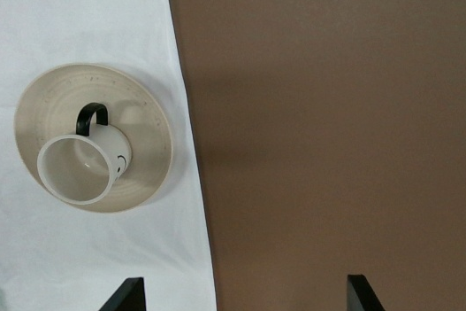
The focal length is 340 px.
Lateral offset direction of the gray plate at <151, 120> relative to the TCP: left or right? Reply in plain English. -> Relative to the gripper, the gray plate at <151, 120> is on the left.
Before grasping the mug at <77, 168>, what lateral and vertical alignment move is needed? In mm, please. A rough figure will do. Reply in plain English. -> The in-plane displacement between the gripper axis and the mug at <77, 168> amounts to 271 mm left and 3 mm up.
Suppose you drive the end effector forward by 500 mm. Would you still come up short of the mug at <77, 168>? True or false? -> False
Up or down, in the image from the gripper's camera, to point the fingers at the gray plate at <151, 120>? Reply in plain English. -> For the jaws to point directly at the gray plate at <151, 120>, the camera frame direction is up.
